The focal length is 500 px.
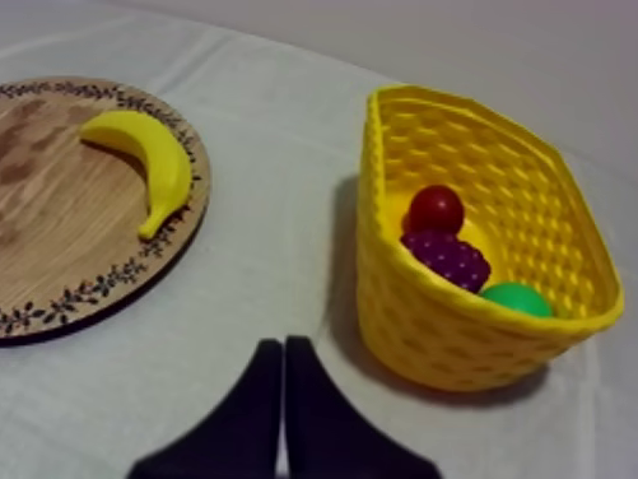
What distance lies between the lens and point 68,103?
415mm

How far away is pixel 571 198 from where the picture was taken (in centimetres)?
35.5

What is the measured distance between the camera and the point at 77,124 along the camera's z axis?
400 mm

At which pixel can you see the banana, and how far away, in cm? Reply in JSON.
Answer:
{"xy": [153, 159], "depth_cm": 34.4}

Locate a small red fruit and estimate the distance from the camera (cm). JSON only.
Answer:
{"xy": [436, 208], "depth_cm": 38.3}

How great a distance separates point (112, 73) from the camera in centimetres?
47.6

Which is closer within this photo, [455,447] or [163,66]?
[455,447]

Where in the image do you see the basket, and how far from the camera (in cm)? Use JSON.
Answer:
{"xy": [461, 333], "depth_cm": 24.9}

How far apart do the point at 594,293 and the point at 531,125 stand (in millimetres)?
373

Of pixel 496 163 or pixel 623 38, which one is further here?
pixel 623 38

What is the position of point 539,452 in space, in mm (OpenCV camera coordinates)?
(151, 145, 291)

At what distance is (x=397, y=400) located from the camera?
0.298m

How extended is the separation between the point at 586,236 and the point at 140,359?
0.316 m

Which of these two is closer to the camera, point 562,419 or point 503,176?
point 562,419

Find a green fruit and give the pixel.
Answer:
[516,300]

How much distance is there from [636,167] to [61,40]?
0.784m

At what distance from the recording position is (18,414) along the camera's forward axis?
22.5 cm

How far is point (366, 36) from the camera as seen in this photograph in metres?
0.593

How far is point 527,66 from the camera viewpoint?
1.869 feet

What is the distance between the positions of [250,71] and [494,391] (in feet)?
1.366

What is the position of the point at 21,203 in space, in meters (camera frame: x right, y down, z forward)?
(-0.225, -0.028, 0.325)
